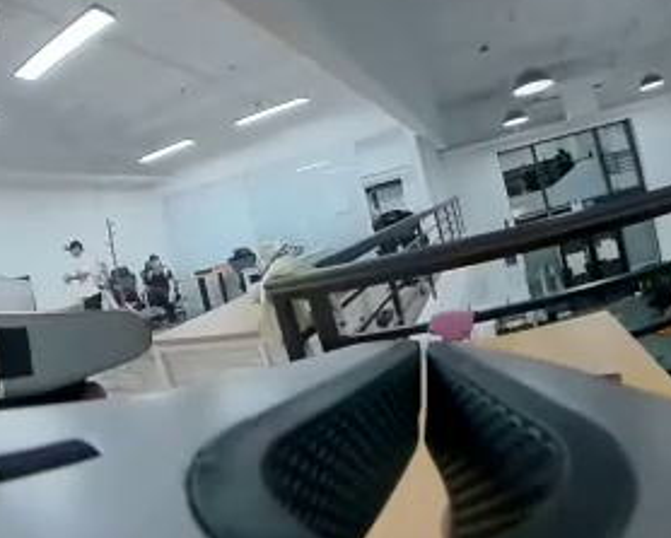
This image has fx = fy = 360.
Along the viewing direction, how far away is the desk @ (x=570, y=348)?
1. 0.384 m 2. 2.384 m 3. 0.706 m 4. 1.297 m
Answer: 3. 0.706 m
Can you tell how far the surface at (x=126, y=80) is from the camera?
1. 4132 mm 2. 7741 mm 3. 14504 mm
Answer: 1. 4132 mm
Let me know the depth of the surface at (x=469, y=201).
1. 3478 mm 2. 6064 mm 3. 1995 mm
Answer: 2. 6064 mm
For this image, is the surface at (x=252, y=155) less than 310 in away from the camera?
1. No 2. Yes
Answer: 2. Yes
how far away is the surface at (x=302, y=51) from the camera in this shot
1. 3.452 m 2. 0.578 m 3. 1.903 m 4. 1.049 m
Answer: 3. 1.903 m
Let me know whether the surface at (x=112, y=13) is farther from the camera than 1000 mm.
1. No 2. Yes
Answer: 2. Yes
